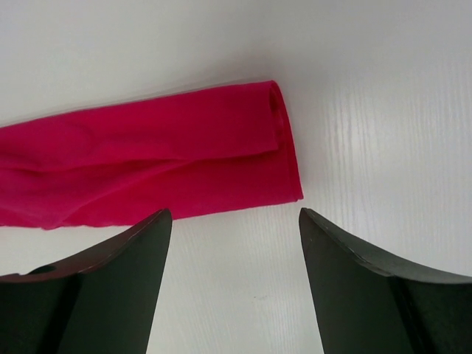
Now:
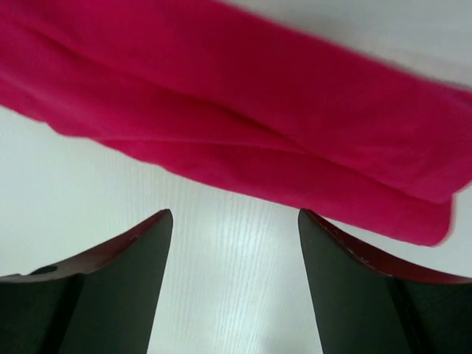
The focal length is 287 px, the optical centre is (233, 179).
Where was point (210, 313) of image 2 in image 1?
out of view
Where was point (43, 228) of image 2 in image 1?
hidden
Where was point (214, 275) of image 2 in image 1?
[188, 339]
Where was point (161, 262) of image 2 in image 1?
on the gripper
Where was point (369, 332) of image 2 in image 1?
on the gripper
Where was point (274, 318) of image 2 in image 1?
out of view
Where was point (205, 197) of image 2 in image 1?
hidden
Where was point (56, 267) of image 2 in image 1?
on the gripper
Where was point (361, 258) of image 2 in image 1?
on the gripper
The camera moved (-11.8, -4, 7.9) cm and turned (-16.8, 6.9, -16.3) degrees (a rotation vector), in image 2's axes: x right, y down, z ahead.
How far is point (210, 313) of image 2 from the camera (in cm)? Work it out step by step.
In image 1: out of view, so can't triangulate
Depth ≈ 33.9 cm
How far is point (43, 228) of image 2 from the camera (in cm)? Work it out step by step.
In image 1: hidden, so can't triangulate
Depth ≈ 32.3 cm
